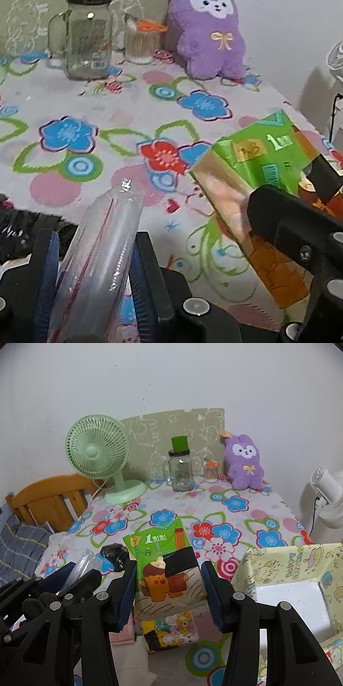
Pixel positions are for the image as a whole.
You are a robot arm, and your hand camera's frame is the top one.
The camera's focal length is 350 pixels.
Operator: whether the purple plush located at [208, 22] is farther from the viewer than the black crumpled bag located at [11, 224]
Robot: Yes
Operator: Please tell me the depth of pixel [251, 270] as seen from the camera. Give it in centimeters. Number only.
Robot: 30.9
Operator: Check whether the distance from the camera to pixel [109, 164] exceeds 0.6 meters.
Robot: No
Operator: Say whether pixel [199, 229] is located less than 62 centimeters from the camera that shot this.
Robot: Yes
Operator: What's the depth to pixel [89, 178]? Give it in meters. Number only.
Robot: 0.366
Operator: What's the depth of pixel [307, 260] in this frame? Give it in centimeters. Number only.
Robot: 9.8
